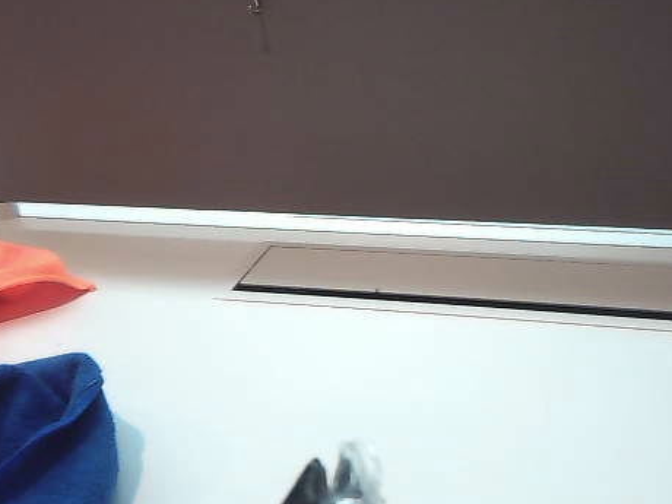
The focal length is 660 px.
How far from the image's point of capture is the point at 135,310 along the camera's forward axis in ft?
1.796

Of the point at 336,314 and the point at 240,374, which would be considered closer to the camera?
the point at 240,374

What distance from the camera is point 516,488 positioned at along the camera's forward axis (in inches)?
13.53

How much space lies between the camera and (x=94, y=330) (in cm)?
52.2

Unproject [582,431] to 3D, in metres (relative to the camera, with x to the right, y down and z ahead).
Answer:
(0.141, 0.103, 0.377)

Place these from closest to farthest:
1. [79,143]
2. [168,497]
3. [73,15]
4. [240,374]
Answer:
[168,497] < [240,374] < [73,15] < [79,143]

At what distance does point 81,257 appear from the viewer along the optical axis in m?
0.649

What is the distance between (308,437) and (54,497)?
132 mm

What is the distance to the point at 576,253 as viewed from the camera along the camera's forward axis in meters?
0.586

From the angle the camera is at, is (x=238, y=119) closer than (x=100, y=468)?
No

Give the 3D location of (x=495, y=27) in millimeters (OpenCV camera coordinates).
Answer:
(133, -188, 537)

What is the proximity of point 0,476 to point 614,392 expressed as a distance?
333 mm

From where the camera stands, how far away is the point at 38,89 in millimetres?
672

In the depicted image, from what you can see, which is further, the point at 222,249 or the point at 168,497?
the point at 222,249

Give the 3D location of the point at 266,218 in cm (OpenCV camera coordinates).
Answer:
(-7.2, -3.5, 70.0)

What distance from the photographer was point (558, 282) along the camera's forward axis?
1.769ft

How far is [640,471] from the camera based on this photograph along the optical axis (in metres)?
0.346

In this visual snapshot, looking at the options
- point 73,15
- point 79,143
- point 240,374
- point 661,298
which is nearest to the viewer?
point 240,374

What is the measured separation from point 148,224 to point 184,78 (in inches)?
6.70

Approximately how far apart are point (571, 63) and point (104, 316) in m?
0.429

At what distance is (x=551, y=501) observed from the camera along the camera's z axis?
13.12 inches

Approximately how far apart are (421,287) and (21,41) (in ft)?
1.468

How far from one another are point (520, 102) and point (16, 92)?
0.488 metres
